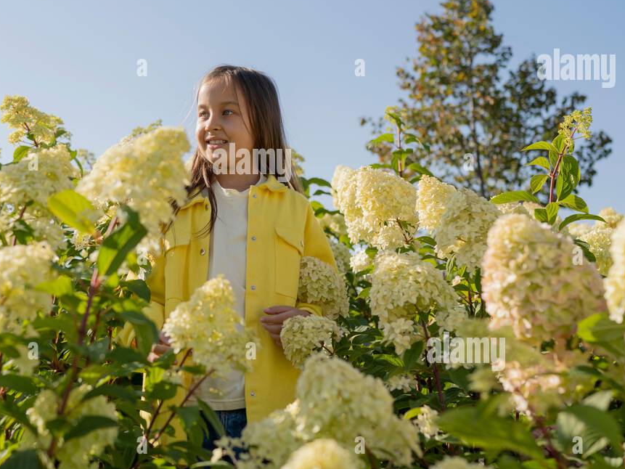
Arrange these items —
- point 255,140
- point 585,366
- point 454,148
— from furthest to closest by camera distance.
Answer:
point 454,148 → point 255,140 → point 585,366

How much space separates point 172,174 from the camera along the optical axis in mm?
2020

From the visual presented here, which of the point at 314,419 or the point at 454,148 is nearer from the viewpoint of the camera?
the point at 314,419

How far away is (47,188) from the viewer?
7.85ft

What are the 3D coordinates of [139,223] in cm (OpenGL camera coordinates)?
(-50, 3, -193)

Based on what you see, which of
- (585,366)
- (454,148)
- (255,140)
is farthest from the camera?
(454,148)

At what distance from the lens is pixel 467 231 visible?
324cm

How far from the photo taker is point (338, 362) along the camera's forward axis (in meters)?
1.92

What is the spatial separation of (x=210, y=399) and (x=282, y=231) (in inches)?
37.7

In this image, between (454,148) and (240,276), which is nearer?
(240,276)

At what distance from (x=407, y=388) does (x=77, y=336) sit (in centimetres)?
159

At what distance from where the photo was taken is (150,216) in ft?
6.40

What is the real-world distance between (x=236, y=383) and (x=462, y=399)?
3.68ft

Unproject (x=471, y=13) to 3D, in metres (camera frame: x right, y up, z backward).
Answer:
(5.00, 6.99, -21.74)

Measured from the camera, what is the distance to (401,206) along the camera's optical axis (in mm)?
4364

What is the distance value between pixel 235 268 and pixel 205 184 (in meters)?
0.57

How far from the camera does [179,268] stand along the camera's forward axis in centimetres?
362

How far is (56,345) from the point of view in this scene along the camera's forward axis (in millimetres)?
3323

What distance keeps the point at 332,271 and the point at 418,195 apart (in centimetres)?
82

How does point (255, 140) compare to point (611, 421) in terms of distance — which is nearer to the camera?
point (611, 421)

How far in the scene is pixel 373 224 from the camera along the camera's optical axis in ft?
14.6

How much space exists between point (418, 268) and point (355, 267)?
179 centimetres

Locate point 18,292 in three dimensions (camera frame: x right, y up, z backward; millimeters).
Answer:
(-841, -169, -1902)
